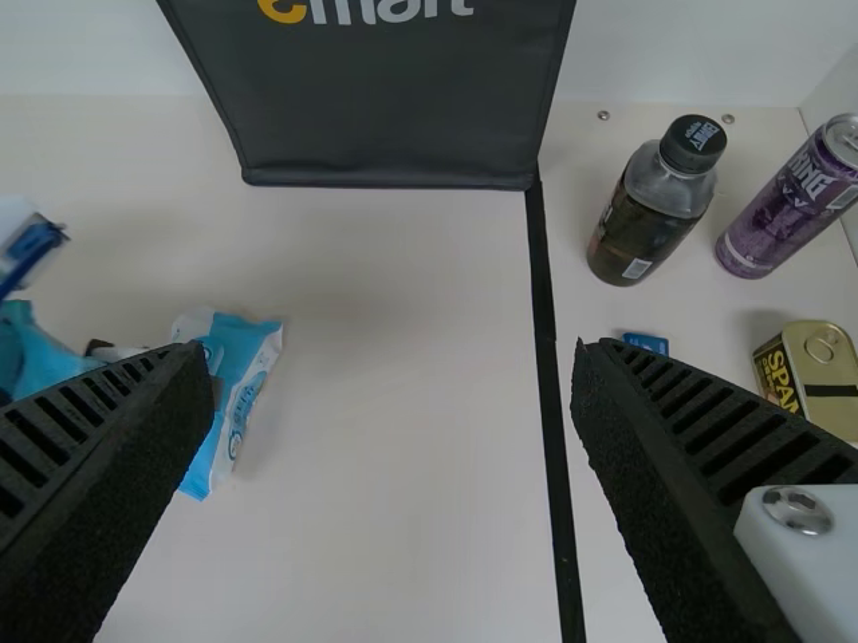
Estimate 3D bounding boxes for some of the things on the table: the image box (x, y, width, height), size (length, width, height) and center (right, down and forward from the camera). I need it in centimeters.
1. dark plastic bottle: [587, 115, 140, 172], [6.2, 5.2, 16.7], [17.5, -8.2, 42.9] cm

